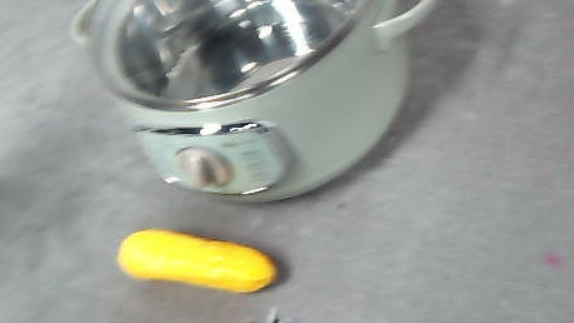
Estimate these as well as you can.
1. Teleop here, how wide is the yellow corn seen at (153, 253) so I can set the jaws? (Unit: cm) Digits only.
3.5
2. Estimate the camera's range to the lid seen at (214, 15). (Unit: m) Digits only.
0.506
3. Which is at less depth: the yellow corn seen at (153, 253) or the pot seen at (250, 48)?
yellow corn
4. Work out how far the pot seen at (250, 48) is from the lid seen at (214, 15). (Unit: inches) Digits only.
1.7
